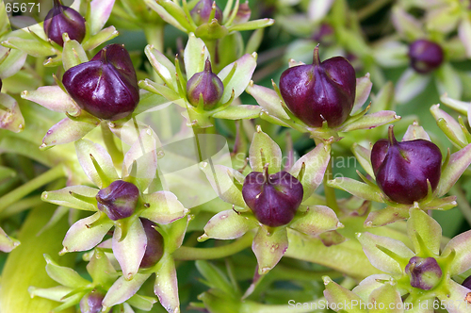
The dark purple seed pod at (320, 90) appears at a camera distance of 10.8 centimetres.
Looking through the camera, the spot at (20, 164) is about 15.2 centimetres away.
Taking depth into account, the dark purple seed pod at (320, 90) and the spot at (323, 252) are 3.3 centimetres apart.
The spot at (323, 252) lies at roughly 12.5 centimetres from the camera.
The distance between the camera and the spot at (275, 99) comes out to 11.7 centimetres.
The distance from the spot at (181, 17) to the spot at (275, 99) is 2.5 centimetres.
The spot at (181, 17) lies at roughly 12.6 centimetres from the camera.
